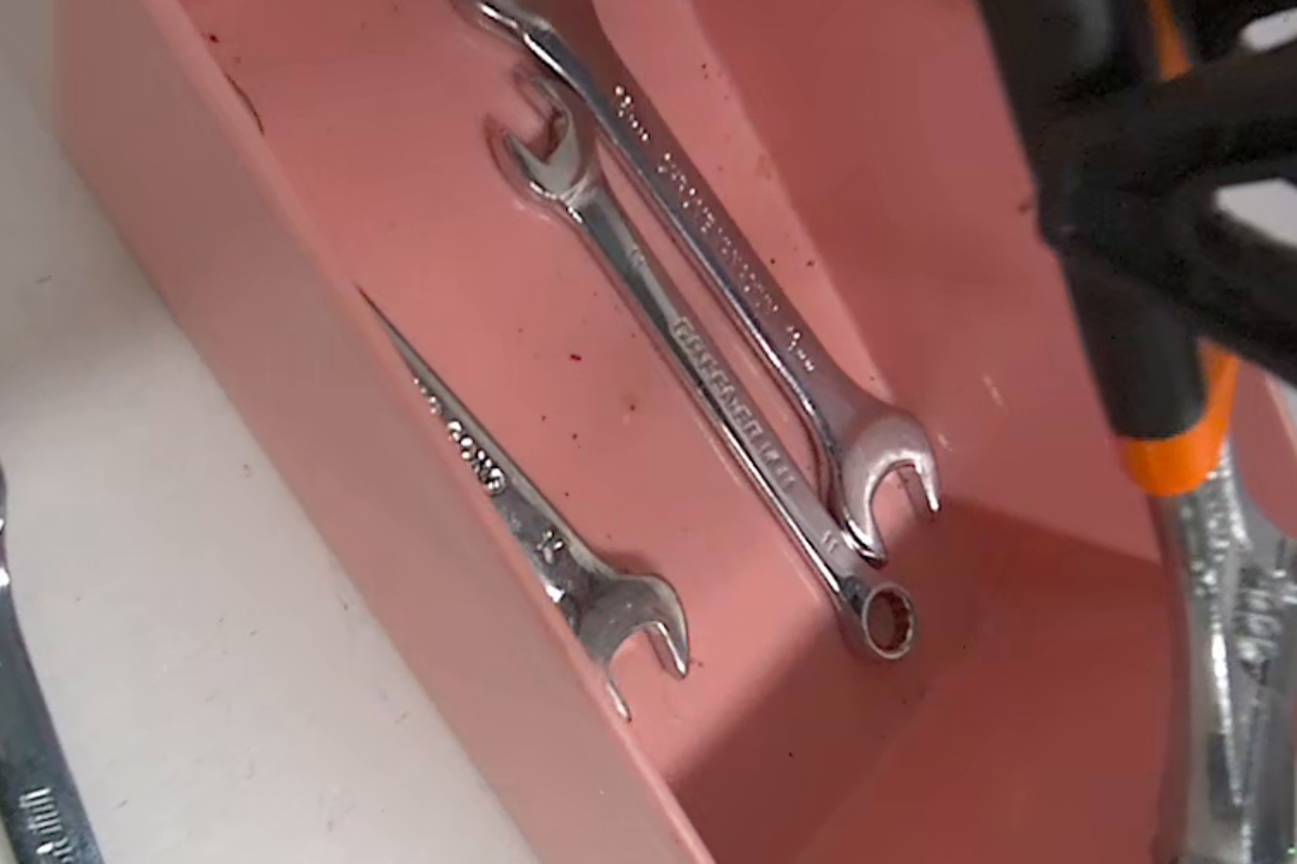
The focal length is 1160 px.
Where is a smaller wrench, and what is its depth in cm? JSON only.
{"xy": [558, 176], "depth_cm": 24.1}
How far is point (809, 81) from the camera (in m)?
0.25
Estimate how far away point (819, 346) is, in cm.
27.3
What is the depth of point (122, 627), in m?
0.20
